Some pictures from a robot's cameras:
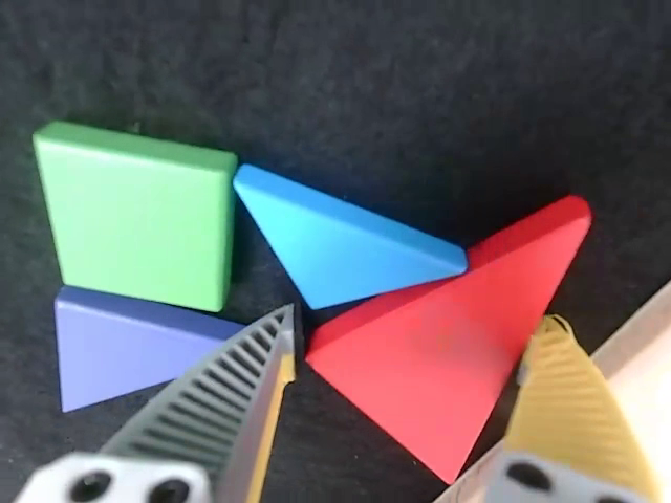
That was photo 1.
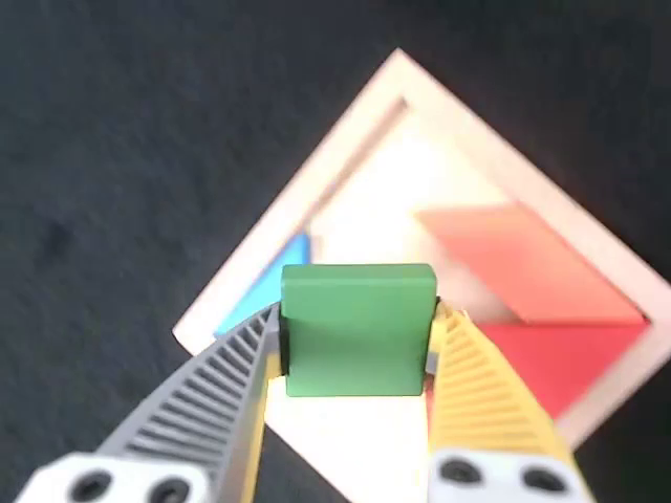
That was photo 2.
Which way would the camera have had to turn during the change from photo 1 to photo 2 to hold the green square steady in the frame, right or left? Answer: right
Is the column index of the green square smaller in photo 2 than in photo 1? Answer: no
